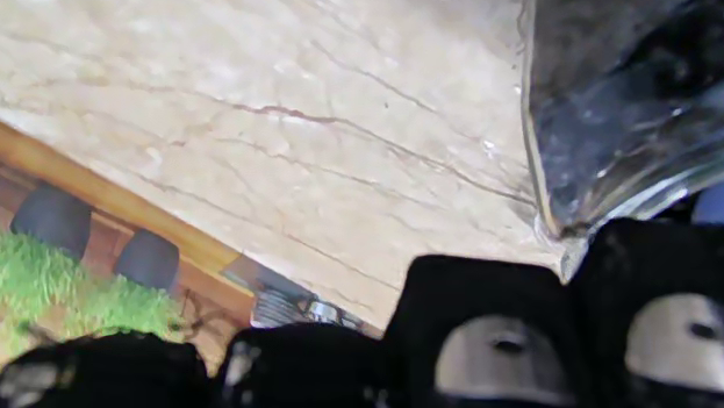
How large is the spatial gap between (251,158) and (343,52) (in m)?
0.108

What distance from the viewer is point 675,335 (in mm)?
86

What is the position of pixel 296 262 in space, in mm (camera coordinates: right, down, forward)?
(-48, 44, 476)

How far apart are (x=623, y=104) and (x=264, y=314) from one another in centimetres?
55.3

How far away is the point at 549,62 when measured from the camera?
12.5cm

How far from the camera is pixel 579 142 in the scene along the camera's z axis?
122mm

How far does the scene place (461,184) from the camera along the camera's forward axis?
0.353 metres

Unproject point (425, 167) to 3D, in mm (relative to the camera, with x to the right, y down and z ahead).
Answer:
(35, -19, 346)

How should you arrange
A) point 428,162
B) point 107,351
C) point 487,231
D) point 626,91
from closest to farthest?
point 107,351 < point 626,91 < point 428,162 < point 487,231

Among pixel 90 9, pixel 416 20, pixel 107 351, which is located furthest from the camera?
pixel 90 9

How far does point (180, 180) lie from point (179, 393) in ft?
1.096

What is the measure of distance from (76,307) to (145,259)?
0.075 metres

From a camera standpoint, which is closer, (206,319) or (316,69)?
(316,69)

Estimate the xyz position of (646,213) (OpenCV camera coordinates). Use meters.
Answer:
(0.049, 0.002, 0.107)

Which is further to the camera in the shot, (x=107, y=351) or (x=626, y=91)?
(x=626, y=91)

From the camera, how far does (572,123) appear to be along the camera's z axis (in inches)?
4.76

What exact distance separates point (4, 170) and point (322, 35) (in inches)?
13.42

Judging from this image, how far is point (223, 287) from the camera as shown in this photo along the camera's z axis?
604 millimetres

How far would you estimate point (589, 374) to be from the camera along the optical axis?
86 mm

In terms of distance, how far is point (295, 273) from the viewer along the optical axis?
493 millimetres

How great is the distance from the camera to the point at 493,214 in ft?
1.233

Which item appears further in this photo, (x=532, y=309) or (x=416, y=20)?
(x=416, y=20)
